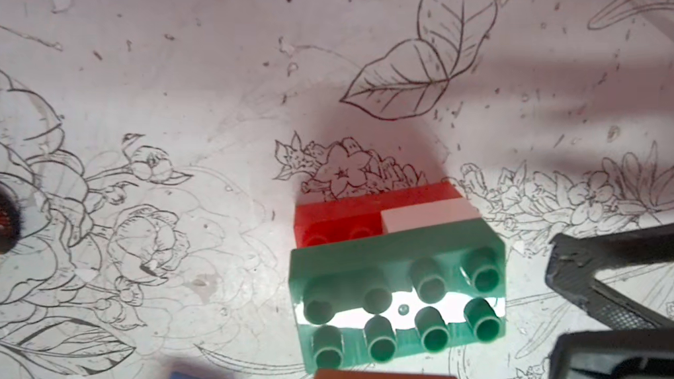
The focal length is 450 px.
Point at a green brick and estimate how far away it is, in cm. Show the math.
Pixel: (432, 272)
Edges: (295, 313), (505, 277)
Size in the image = √((505 − 295)² + (313 − 277)²) = 213 px
Actual size ≈ 6.1 cm
Distance from the camera = focal length × actual size / size in the image = 450 × 6.1 / 213 = 12.9 cm
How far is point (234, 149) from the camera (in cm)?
16.5
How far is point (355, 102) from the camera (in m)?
0.17
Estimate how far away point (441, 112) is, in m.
0.17
